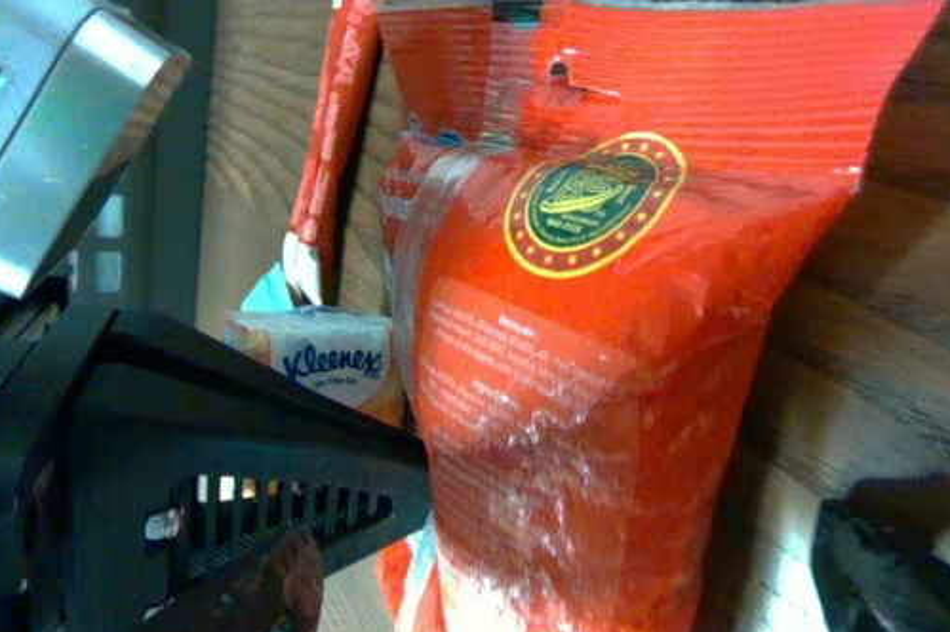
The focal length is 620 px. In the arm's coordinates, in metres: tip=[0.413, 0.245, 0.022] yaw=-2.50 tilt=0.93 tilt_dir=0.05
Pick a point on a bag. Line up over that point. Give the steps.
Bag: pixel (621, 181)
Going straight down, the gripper lands at: (556, 565)
Error right in the image ≈ 0.012 m
Error up in the image ≈ 0.057 m
Image right, in the arm's axes = (cos(yaw), sin(yaw)) = (cos(-2.50), sin(-2.50)) = (-0.801, -0.598)
Image up, in the arm's axes = (-sin(yaw), cos(yaw)) = (0.598, -0.801)
Move = error right * image right + error up * image up = 0.012 * (-0.801, -0.598) + 0.057 * (0.598, -0.801) = (0.024, -0.053) m
Target = tip + move = (0.413, 0.245) + (0.024, -0.053) = (0.437, 0.192) m
Length of the move = sqrt(0.024^2 + (-0.053)^2) = 0.058 m
Already lined up (within 0.02 m)? 0.058 >= 0.02, so no
